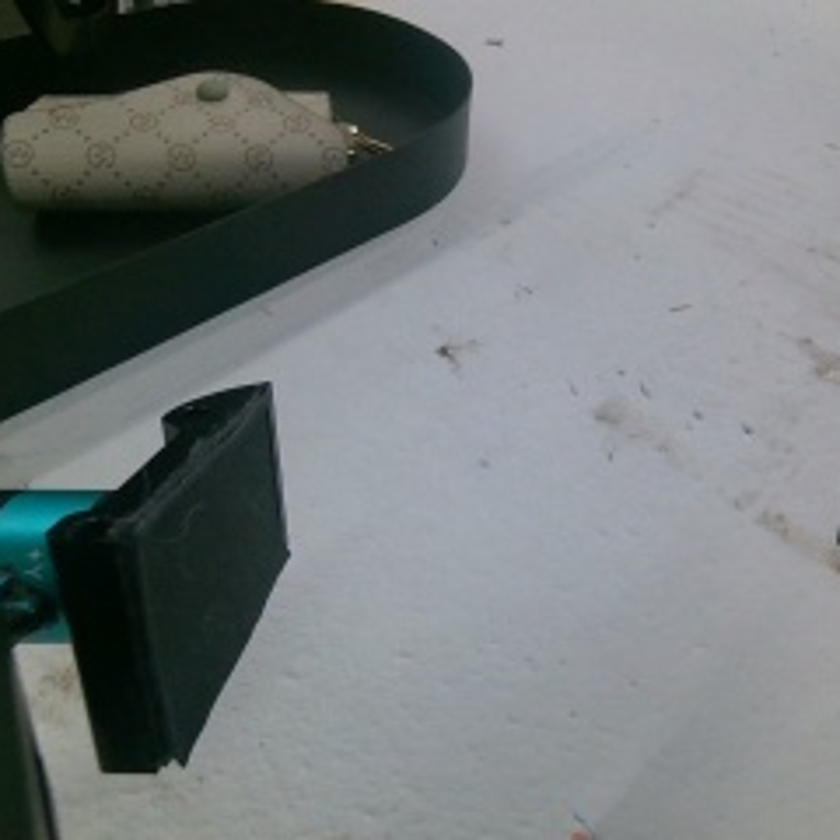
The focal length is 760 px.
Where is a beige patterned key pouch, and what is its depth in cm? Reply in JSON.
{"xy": [190, 145], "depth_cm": 24.4}
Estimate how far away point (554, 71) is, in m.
0.38
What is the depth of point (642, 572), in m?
0.18
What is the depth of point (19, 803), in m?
0.04
